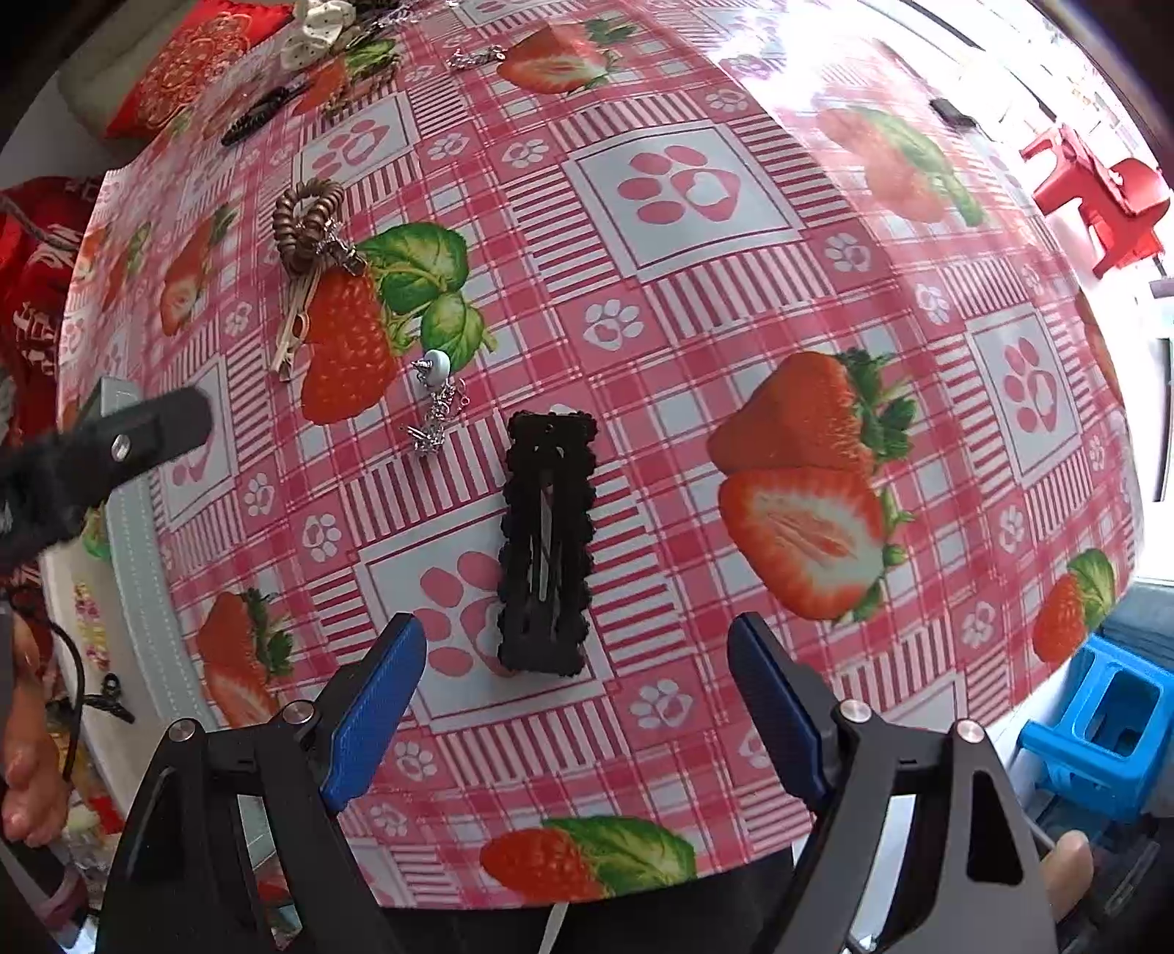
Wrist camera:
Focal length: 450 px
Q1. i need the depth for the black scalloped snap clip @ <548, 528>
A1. Approx. 135 millimeters

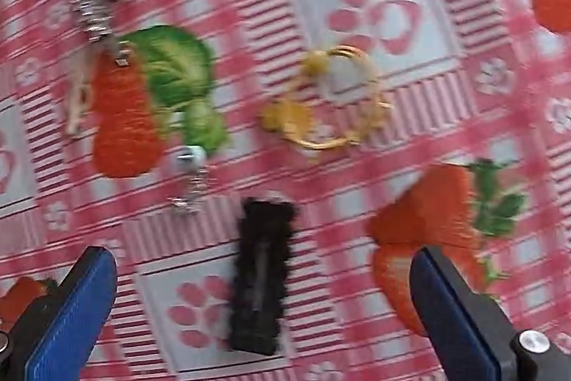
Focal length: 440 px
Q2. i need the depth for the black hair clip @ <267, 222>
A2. Approx. 209 millimeters

